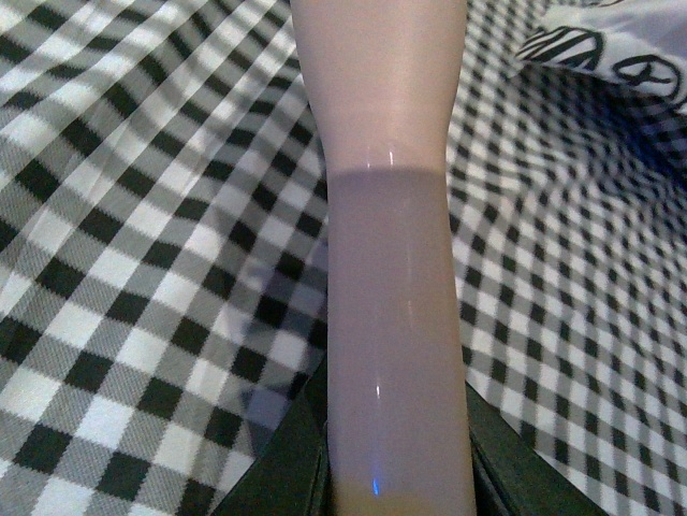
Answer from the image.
(1) Point (101,284) further away than the brush handle at (392,270)?
(A) Yes
(B) No
Solution: A
(2) Does the gap between the lens and point (220,226) exceed 9 cm?
(A) Yes
(B) No
Solution: A
(3) How much farther from the viewer is point (281,186) than point (204,356)?
(A) 2 cm
(B) 1 cm
(C) 7 cm
(D) 4 cm
Solution: D
(4) how far away is point (443,75) from the camera in this shot
(A) 2 cm
(B) 5 cm
(C) 9 cm
Solution: C
(5) Point (648,204) or point (551,401), farther from camera?
(A) point (648,204)
(B) point (551,401)
Solution: A
